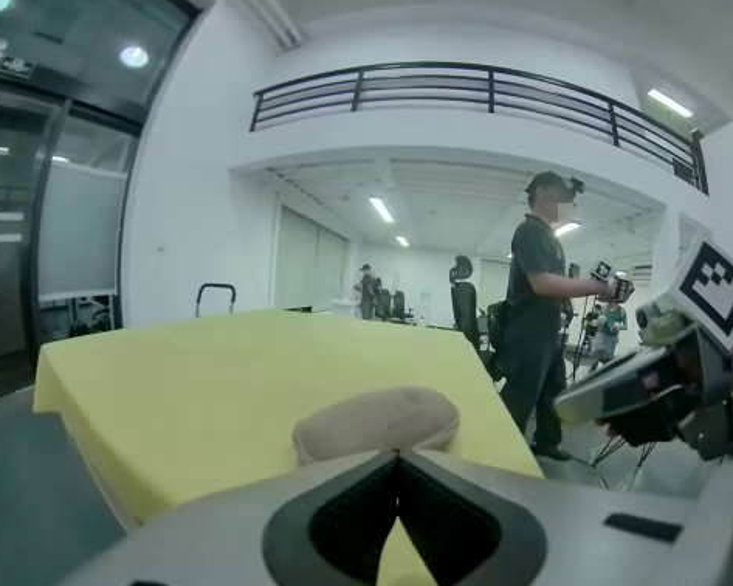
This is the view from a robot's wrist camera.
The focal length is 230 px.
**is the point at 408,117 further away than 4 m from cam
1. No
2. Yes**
1. No

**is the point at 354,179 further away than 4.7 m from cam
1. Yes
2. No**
2. No

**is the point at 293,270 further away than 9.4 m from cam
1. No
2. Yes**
1. No

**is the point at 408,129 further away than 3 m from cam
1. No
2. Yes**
1. No

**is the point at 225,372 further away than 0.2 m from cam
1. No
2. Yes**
2. Yes

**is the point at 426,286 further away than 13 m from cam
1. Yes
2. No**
2. No

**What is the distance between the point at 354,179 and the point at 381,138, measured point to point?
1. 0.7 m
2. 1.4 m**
2. 1.4 m

